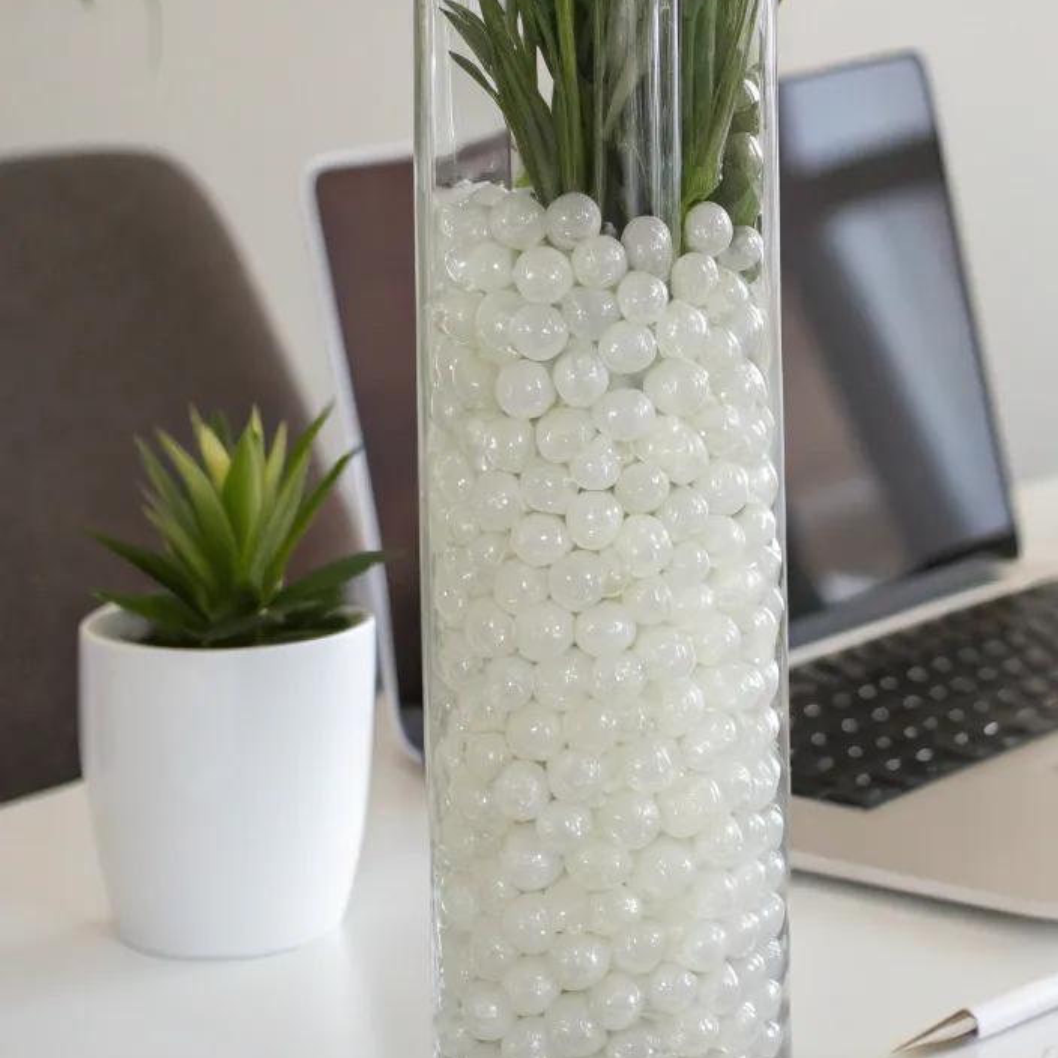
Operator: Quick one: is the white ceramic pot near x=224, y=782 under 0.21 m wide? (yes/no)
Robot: Yes
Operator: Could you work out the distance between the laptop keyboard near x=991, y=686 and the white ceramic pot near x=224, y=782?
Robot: Straight line: 0.37 m.
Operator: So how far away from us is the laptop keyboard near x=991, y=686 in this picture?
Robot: Roughly 1.71 m.
